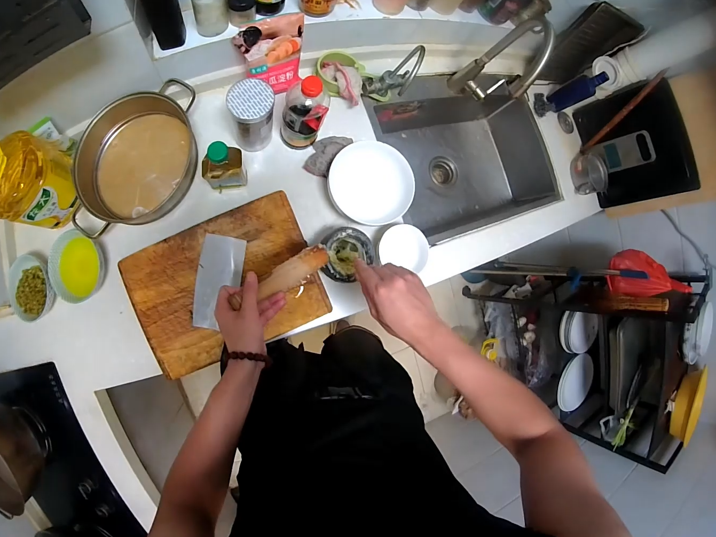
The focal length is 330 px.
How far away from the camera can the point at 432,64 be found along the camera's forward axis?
2.523ft

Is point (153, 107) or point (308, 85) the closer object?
point (308, 85)

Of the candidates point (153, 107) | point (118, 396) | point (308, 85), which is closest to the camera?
point (308, 85)

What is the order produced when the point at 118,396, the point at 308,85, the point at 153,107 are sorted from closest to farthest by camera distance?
1. the point at 308,85
2. the point at 153,107
3. the point at 118,396

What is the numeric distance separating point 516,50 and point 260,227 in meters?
0.934

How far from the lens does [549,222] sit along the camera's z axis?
33.62 inches

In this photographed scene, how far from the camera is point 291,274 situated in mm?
485

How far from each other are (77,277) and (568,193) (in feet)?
4.458

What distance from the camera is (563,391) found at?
104.9 centimetres

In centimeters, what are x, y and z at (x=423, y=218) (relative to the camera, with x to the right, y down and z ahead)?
(20.8, -15.5, 100.9)

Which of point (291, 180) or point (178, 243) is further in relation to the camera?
point (291, 180)

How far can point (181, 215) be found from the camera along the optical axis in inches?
23.85

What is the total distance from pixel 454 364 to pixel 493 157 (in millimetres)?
918

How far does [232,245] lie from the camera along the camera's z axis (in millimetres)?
611

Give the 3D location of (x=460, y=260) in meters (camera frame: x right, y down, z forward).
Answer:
(0.250, -0.018, 0.774)

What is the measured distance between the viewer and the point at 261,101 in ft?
1.612

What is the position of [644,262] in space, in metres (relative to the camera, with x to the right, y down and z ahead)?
(0.914, -0.009, 0.744)

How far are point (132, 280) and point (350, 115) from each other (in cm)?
60.3

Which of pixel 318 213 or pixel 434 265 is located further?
pixel 434 265

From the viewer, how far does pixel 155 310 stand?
578 mm

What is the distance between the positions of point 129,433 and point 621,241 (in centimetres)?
179.5

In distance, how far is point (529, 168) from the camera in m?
1.095

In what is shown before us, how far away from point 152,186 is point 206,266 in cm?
23.0
